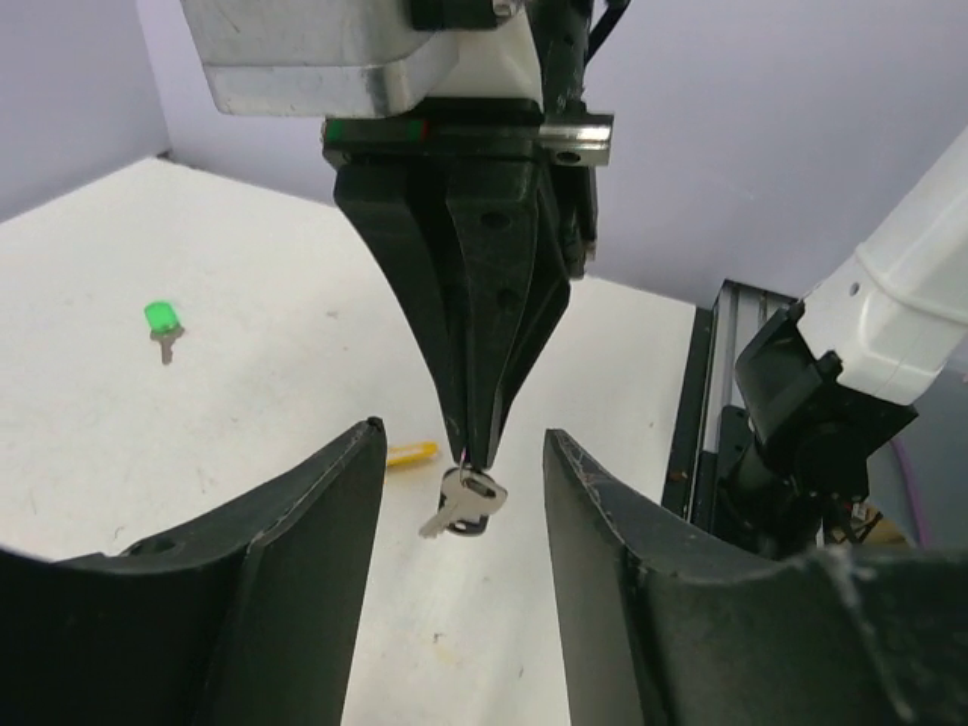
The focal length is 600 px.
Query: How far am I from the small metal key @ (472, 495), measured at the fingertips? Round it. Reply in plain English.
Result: Roughly 9 cm.
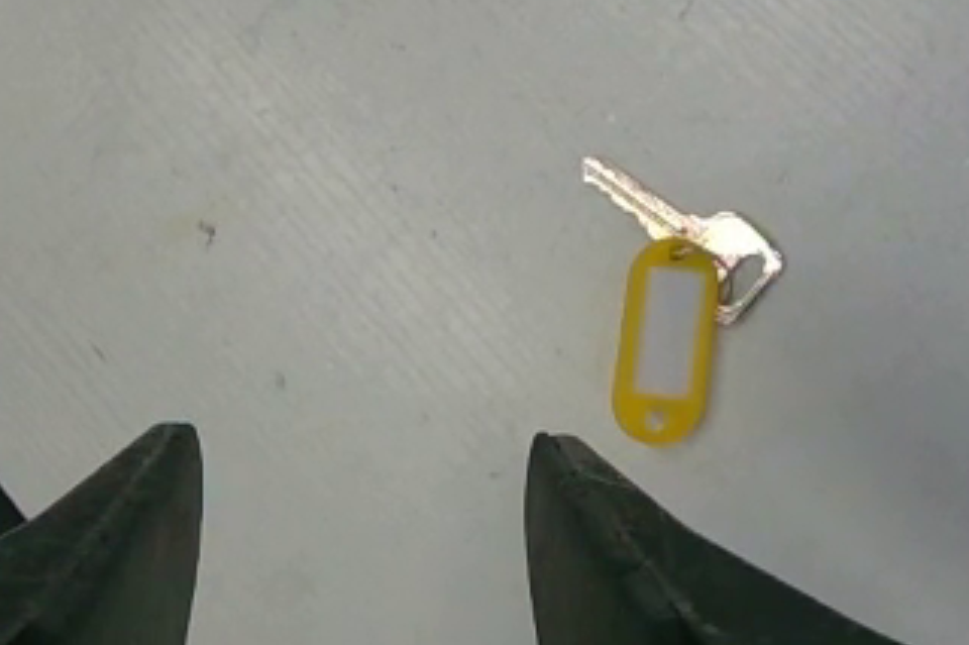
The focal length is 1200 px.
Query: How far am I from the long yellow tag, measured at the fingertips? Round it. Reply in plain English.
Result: Roughly 15 cm.
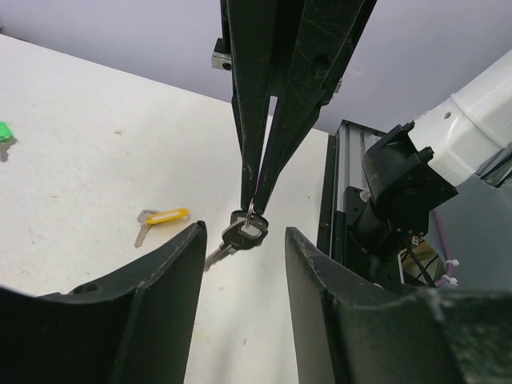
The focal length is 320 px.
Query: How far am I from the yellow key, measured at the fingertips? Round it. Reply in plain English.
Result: Roughly 23 cm.
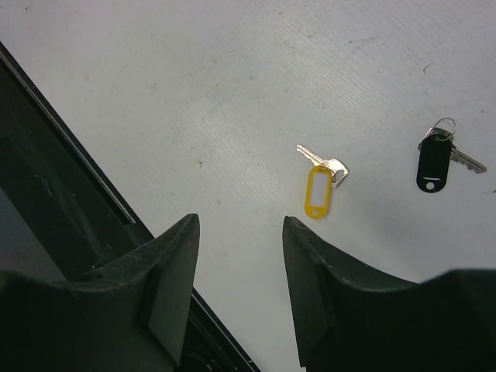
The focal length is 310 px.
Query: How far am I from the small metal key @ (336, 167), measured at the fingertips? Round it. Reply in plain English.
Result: Roughly 16 cm.
